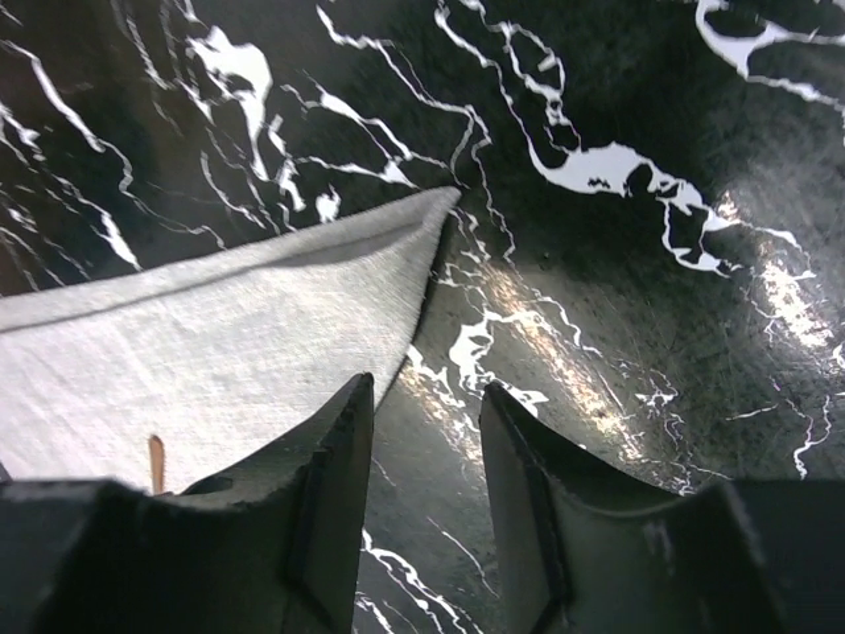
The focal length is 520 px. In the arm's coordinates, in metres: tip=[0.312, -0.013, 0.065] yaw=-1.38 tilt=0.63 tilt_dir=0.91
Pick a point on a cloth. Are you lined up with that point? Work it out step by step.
Cloth: pixel (213, 353)
Going straight down, the gripper lands at: (486, 320)
Error right in the picture ≈ -0.146 m
Error up in the picture ≈ -0.043 m
Picture right, in the arm's axes = (cos(yaw), sin(yaw)) = (cos(-1.38), sin(-1.38)) = (0.190, -0.982)
Picture up, in the arm's axes = (-sin(yaw), cos(yaw)) = (0.982, 0.190)
Move = error right × picture right + error up × picture up = -0.146 × (0.190, -0.982) + (-0.043) × (0.982, 0.190) = (-0.070, 0.135) m
New position = tip + move = (0.312, -0.013) + (-0.070, 0.135) = (0.242, 0.122) m
Distance to move = √((-0.070)² + 0.135²) = 0.152 m
Lined up (within 0.02 m)? 0.152 ≥ 0.02, so no
